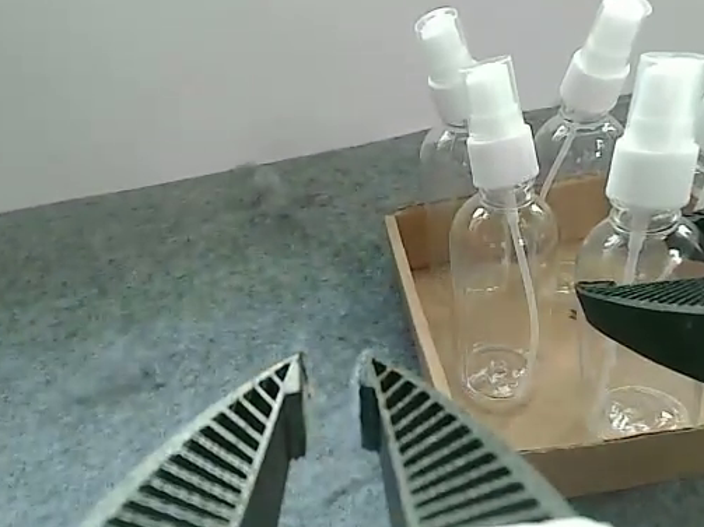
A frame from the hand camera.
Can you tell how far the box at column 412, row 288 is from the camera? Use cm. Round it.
29
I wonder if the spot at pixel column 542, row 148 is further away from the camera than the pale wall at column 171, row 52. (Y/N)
N
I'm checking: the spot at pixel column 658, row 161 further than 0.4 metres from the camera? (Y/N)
N
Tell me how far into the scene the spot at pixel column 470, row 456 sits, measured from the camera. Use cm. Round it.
9
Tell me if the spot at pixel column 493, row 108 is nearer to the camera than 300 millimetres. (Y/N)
Y
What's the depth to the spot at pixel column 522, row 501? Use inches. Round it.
3
